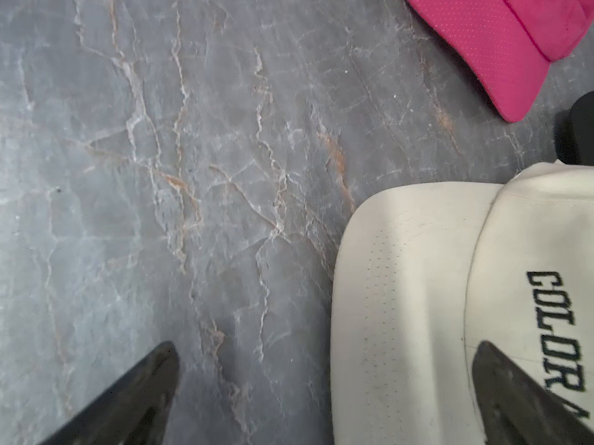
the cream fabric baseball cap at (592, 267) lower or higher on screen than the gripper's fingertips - Higher.
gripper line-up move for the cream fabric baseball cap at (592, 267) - 11.6 cm right, then 0.1 cm up.
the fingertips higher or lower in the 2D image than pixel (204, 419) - Higher.
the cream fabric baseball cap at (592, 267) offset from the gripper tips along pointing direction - 4.2 cm.
